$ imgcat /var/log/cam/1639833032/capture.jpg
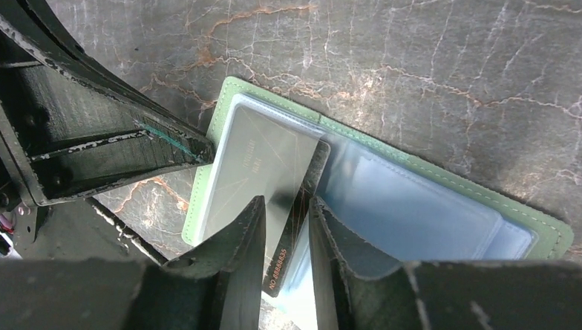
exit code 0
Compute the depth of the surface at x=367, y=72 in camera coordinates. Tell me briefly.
Approximately 137 mm.
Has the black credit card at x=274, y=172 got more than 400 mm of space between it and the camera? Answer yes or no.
no
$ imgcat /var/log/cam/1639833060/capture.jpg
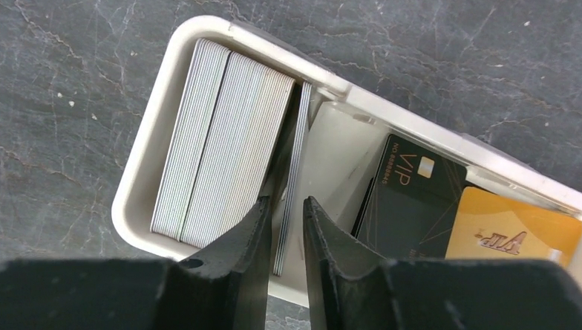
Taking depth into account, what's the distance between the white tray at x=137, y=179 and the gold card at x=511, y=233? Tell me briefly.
They're about 213 mm apart.
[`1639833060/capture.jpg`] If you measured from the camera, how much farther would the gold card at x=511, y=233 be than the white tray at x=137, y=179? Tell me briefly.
About 66 mm further away.
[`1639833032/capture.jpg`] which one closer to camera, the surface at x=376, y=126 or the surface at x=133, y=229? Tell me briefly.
I'd say the surface at x=376, y=126.
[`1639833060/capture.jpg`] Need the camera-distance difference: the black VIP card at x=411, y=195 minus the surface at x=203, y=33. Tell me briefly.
Roughly 62 mm.
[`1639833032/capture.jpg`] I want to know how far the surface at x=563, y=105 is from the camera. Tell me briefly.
About 106 mm from the camera.
